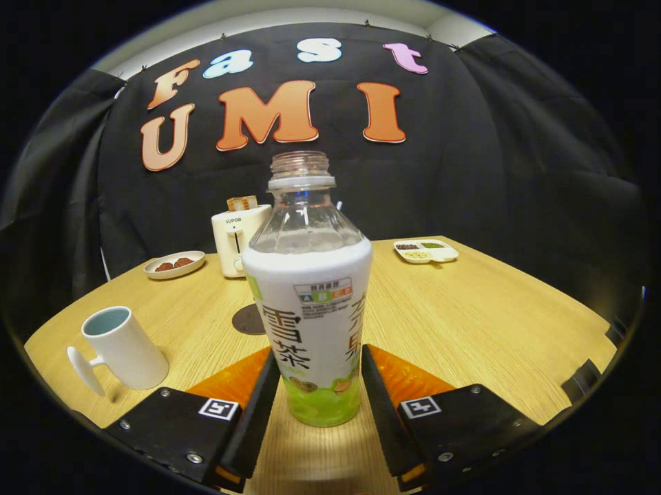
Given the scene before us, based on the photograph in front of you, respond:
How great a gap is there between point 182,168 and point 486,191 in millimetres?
1153

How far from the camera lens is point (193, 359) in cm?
19.6

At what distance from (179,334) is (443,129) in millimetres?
974

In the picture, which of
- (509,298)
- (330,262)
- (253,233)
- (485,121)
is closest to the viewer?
(330,262)

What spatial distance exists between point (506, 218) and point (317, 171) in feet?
3.111

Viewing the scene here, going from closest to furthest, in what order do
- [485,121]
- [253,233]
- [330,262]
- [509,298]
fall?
1. [330,262]
2. [509,298]
3. [253,233]
4. [485,121]

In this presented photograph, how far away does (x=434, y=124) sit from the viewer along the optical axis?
0.636 m

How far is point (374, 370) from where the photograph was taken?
107 mm

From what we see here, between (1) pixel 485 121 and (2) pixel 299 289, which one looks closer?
(2) pixel 299 289

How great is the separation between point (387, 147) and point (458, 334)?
66.3cm

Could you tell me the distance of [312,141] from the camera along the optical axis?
649 millimetres

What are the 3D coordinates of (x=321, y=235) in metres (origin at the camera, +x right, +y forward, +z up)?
(-0.003, 0.091, 0.006)

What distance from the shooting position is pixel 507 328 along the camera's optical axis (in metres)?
0.209

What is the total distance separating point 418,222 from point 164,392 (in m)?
0.791

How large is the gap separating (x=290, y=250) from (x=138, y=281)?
63.3cm

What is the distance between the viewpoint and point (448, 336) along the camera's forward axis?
0.222 meters

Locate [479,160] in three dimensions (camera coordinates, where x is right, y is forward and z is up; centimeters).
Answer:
(56.9, 66.0, 38.5)

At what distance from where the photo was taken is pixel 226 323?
0.275m

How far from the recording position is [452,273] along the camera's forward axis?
1.326ft

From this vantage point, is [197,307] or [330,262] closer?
[330,262]

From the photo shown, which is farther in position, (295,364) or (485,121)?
(485,121)

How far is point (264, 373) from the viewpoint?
102 millimetres

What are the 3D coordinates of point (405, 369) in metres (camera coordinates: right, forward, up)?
(0.043, 0.104, -0.077)
